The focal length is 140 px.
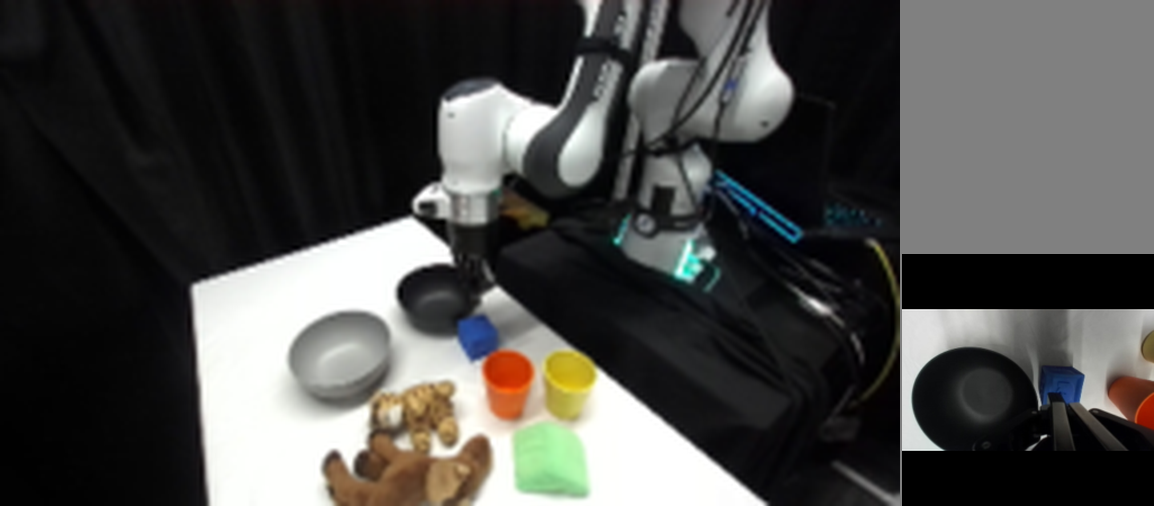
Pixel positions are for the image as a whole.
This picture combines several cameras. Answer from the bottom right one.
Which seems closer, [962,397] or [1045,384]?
[1045,384]

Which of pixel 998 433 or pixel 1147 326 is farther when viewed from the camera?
pixel 1147 326

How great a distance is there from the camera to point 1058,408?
0.352ft

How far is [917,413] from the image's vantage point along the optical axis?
0.194 metres

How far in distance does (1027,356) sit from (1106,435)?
0.596 feet

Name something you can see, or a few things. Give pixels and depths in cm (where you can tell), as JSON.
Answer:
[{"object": "black bowl", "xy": [972, 397], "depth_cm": 25.3}, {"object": "blue cube", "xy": [1062, 384], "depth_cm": 19.7}, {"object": "orange cup", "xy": [1132, 397], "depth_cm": 19.3}, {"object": "yellow cup", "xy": [1148, 344]}, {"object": "tabletop", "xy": [986, 327], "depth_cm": 22.1}]

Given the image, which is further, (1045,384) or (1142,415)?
(1142,415)

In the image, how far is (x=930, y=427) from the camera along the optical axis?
0.209m

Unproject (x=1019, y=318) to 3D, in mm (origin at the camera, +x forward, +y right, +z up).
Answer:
(218, -14, 101)

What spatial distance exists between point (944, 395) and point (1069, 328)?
0.780 ft

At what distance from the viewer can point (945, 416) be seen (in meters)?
0.232

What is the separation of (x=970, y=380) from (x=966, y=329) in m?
0.086

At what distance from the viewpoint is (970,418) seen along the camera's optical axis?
25.9 centimetres

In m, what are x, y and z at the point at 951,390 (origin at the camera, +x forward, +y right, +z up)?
(0.241, -0.135, -0.016)

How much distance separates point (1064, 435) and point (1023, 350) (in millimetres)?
179

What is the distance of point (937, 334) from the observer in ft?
0.728

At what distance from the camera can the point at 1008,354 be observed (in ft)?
0.766

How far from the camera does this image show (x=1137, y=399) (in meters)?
0.184
